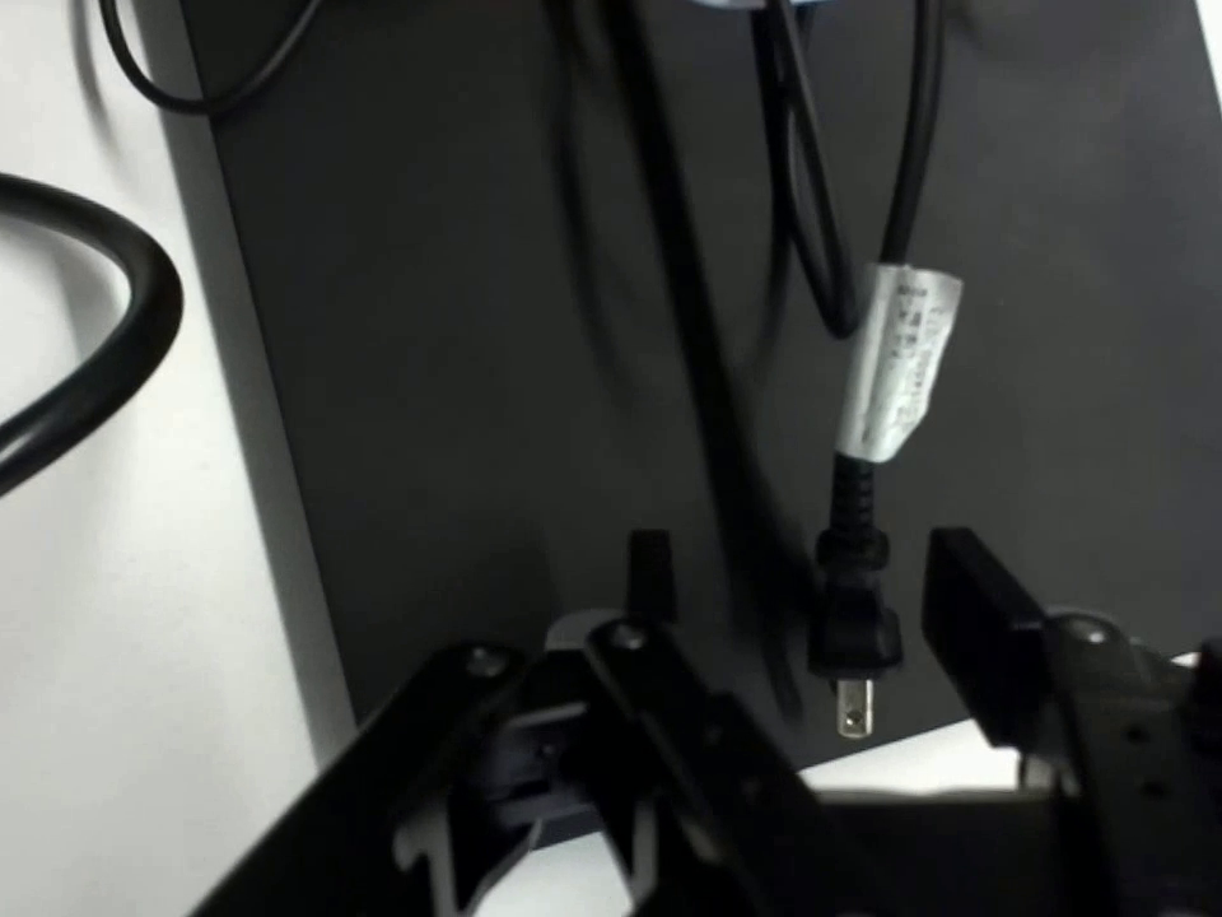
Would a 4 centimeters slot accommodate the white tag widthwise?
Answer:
Yep.
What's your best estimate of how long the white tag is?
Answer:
Approx. 3.5 centimeters.
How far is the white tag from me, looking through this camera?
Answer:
Approx. 16.4 centimeters.
